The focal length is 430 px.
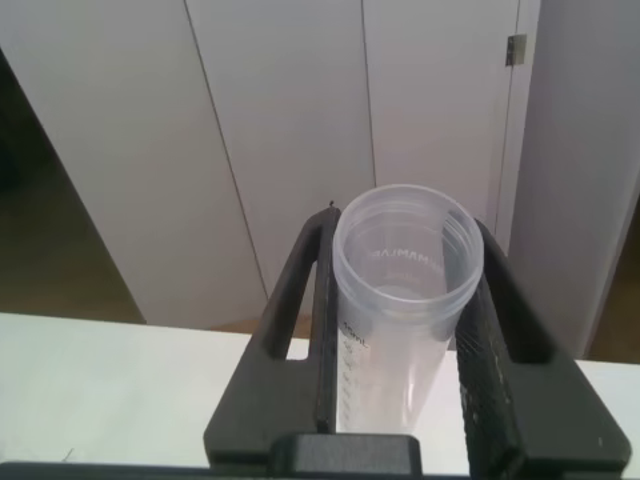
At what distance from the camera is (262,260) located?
1407mm

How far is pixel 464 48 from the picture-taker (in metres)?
0.716

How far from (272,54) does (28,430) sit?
872 mm

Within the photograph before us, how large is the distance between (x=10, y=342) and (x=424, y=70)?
773mm

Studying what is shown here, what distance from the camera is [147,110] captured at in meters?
1.126

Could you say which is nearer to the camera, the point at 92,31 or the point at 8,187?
the point at 92,31

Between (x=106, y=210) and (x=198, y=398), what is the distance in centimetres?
102.2

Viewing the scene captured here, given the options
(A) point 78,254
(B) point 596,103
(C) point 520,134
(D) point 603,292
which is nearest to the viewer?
(C) point 520,134

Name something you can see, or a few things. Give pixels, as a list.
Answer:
- clear test tube (403,314)

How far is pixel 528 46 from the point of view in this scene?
0.629 m

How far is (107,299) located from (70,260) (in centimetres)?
40.7

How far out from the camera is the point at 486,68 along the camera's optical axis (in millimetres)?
688

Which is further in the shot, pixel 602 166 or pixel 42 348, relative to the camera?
pixel 602 166

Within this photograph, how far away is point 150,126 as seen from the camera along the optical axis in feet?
3.768

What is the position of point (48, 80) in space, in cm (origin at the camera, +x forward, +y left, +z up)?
(106.6, 63.0, 37.2)

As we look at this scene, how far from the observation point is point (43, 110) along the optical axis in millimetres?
1103

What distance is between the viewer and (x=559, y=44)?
780 millimetres

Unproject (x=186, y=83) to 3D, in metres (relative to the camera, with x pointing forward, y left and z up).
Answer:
(1.096, 0.325, 0.385)
